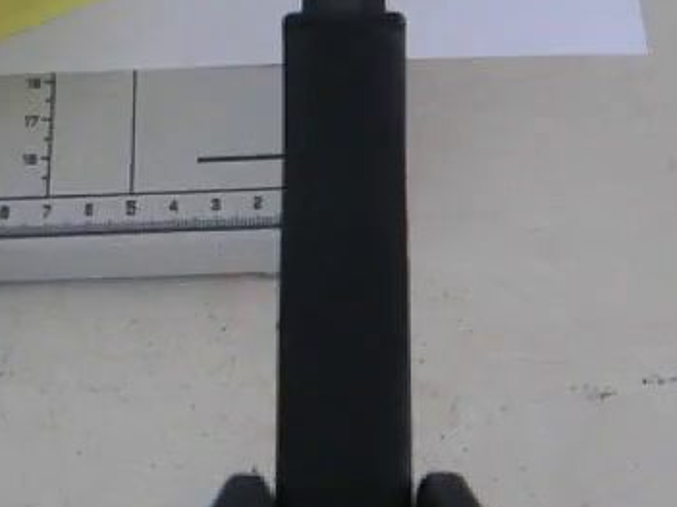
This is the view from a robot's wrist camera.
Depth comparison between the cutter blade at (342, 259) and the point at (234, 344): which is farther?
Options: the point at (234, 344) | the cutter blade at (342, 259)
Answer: the point at (234, 344)
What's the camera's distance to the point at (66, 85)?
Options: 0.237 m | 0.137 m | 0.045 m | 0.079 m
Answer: 0.237 m
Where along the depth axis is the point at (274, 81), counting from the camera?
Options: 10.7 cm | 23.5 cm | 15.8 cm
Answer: 23.5 cm
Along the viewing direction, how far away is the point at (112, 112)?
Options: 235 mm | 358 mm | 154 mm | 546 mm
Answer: 235 mm
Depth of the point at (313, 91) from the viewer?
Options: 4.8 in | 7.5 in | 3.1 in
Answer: 4.8 in
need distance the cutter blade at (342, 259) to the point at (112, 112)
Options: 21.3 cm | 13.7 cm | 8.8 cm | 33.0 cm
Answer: 13.7 cm
